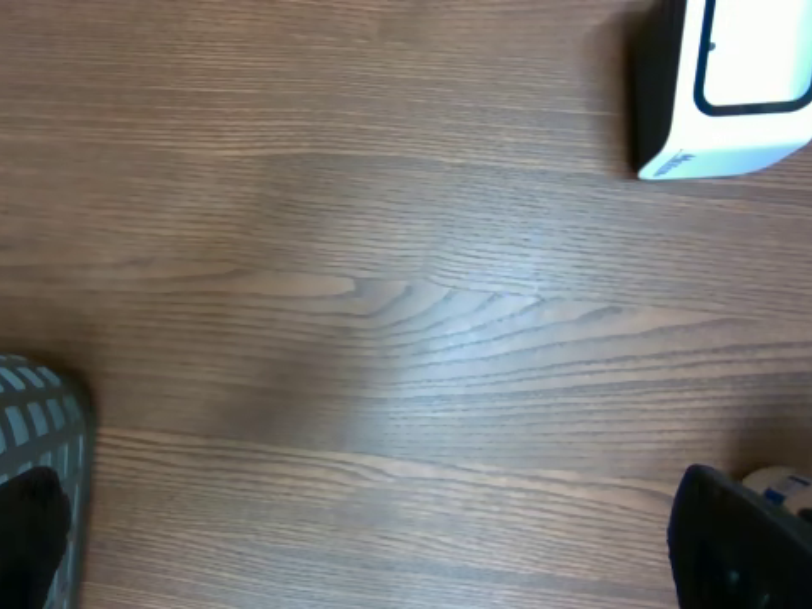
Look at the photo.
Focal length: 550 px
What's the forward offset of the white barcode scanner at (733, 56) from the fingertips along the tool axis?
27.1 cm more.

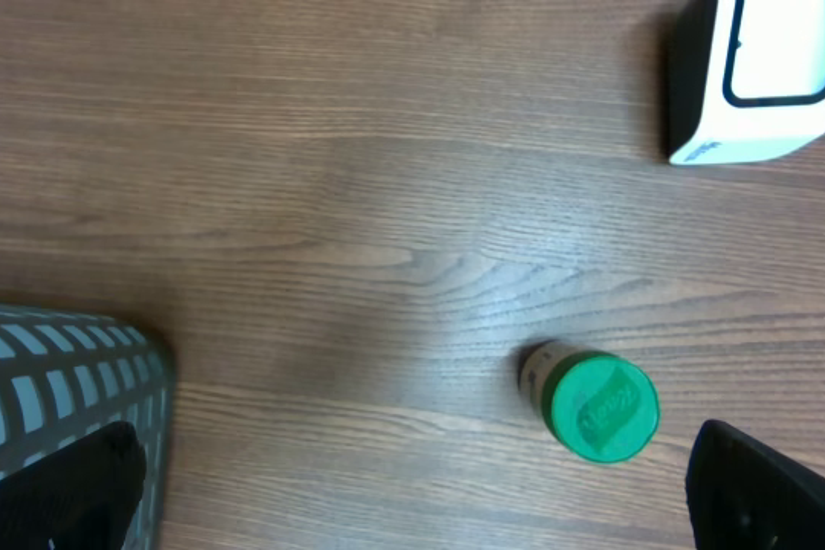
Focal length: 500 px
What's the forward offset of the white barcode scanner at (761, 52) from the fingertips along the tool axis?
26.9 cm more.

